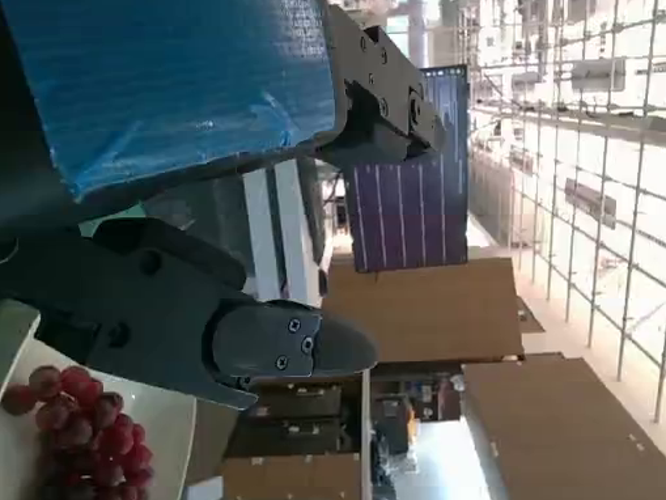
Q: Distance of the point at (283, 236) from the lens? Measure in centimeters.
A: 133.4
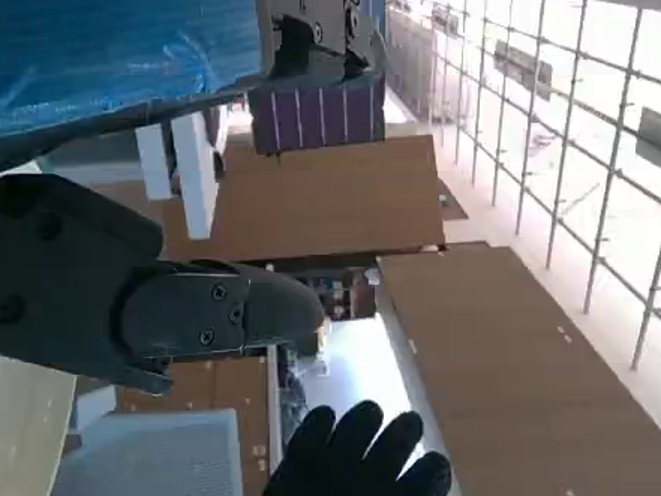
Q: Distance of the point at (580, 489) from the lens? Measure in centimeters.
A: 218.5
